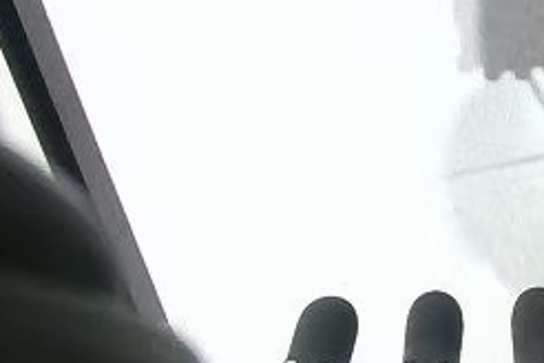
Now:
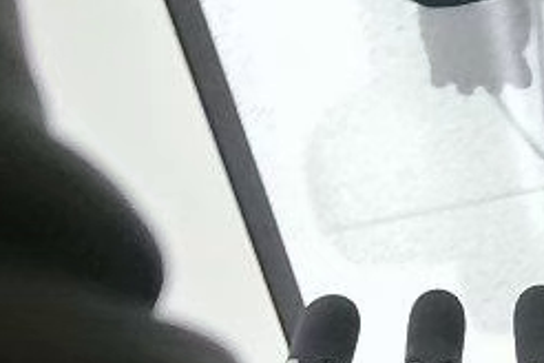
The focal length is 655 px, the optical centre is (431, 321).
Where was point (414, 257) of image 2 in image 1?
[263, 238]
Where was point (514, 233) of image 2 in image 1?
[354, 214]
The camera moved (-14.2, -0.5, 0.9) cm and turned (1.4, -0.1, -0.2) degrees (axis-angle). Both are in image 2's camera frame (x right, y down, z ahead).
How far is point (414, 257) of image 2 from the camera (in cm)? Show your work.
Same point in image 1: (263, 238)
Lens distortion: small
With the camera's turn undone = (263, 238) rotated by (-1.4, 0.1, 0.2) degrees = (265, 254)
Shift in x = 265 − 414 = -149 px
Pixels from centre = 265 − 431 = -166 px
Depth = (focal length × move right − pixels from centre × move ahead) ÷ shift = (655 × (-14.2) − (-166) × 0.9) ÷ (-149) = (-9301 − (-149.4)) ÷ (-149) = -9151.6 ÷ (-149) = 61.4 cm
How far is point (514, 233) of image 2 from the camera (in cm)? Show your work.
Same point in image 1: (354, 214)
Lens distortion: small
With the camera's turn undone = (354, 214) rotated by (-1.4, 0.1, 0.2) degrees = (356, 230)
Shift in x = 356 − 514 = -158 px
Pixels from centre = 356 − 431 = -75 px
Depth = (focal length × move right − pixels from centre × move ahead) ÷ shift = (655 × (-14.2) − (-75) × 0.9) ÷ (-158) = (-9301 − (-67.5)) ÷ (-158) = -9233.5 ÷ (-158) = 58.4 cm
